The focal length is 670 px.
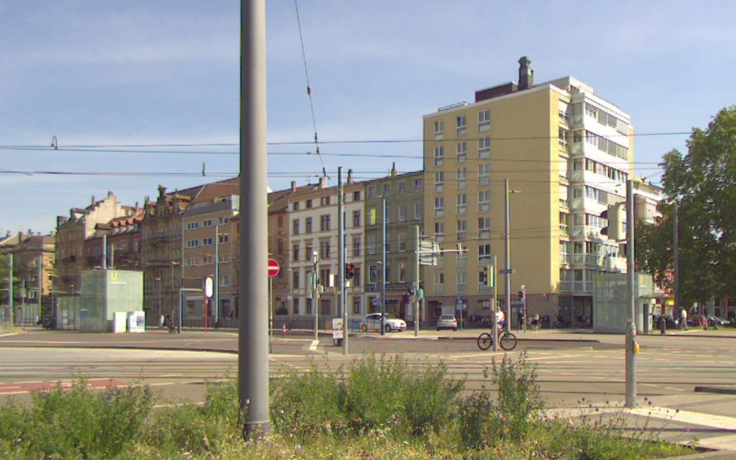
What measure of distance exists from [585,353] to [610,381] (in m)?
8.52

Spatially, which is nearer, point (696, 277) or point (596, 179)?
point (696, 277)

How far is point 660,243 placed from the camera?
209 ft

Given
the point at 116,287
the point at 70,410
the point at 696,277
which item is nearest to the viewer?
the point at 70,410

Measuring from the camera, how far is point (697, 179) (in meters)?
67.8

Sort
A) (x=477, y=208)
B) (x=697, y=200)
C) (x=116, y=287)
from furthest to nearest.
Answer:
(x=477, y=208) > (x=697, y=200) > (x=116, y=287)

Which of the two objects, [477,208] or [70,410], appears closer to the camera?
[70,410]

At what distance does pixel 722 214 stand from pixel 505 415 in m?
60.4

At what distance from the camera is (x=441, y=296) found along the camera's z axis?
73519mm

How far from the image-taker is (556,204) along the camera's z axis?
67355 mm

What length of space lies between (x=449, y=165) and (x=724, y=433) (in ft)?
221

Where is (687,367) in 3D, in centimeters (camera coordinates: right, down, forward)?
(800, 328, 1658)

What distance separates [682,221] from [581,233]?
9471 mm

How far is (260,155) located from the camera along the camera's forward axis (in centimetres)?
636

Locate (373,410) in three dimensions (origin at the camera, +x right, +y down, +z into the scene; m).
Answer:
(0.07, 1.88, 7.19)

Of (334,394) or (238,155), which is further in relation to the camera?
(334,394)

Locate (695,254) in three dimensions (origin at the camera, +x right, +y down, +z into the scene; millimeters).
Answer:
(31332, 2300, 64329)

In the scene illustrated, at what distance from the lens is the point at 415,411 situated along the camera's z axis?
707cm

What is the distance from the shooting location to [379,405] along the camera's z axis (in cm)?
755

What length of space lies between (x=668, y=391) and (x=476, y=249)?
195 feet

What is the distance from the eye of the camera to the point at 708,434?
7.45 meters

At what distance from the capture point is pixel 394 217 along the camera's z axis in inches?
3114

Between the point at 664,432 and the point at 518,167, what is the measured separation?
62233mm
